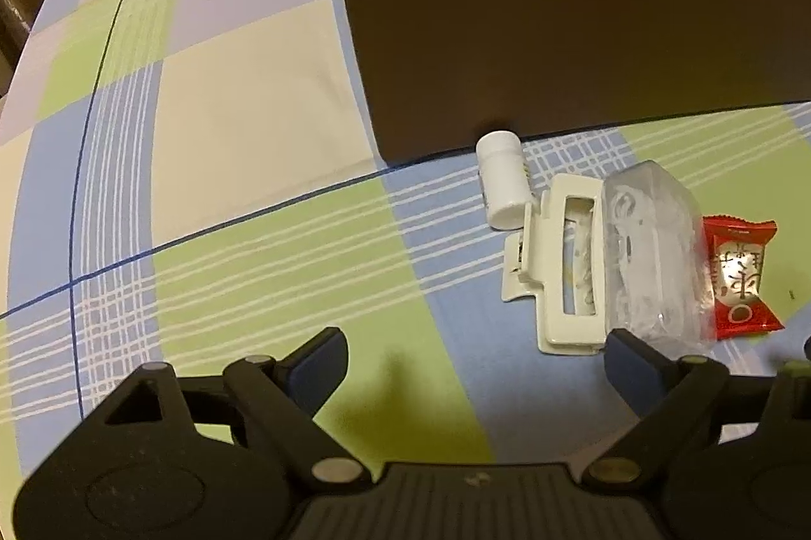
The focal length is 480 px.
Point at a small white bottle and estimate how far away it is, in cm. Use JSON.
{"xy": [503, 181], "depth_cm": 25.8}
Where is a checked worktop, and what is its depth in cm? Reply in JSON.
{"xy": [232, 121], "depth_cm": 30.1}
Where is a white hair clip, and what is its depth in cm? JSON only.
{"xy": [563, 273], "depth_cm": 24.4}
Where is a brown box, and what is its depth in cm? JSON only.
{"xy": [601, 44], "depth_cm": 23.1}
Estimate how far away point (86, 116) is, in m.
0.305
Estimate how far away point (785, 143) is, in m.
0.310
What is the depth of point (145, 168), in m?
0.282
